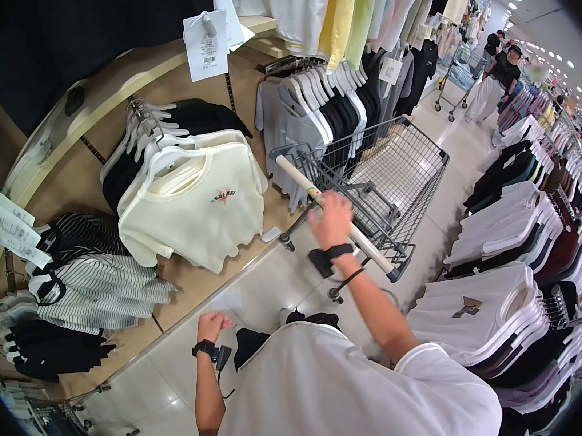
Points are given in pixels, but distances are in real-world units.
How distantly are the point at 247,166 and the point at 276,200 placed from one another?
2.892 ft

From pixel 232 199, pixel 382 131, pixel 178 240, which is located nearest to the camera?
pixel 178 240

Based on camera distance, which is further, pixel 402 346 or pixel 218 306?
pixel 218 306

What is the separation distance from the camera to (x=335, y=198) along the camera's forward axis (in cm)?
49.4

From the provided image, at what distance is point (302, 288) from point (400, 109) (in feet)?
5.29

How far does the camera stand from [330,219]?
1.529 feet

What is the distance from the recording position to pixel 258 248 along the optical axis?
4.569ft

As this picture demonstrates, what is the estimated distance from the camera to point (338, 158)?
0.93 meters

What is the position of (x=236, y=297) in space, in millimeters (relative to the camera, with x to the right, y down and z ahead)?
(-350, 518, 1366)

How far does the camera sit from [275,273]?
1434 mm

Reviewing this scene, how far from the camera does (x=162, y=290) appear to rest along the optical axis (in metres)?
0.95

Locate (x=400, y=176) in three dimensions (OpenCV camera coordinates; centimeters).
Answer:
(64.7, -24.3, 119.5)

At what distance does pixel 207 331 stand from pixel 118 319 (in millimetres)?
691

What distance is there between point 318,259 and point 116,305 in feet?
2.80

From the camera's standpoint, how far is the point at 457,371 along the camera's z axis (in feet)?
0.53

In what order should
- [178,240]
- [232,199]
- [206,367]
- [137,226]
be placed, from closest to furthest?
[206,367], [137,226], [178,240], [232,199]

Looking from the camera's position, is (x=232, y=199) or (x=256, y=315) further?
(x=256, y=315)

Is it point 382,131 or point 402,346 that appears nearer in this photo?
point 402,346

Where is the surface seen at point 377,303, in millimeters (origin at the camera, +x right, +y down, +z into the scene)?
(166, 164, 385)

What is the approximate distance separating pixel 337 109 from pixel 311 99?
0.11 meters

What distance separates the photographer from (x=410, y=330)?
1.062ft

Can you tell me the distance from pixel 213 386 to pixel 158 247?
1.564 ft

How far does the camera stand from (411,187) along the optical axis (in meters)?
1.17
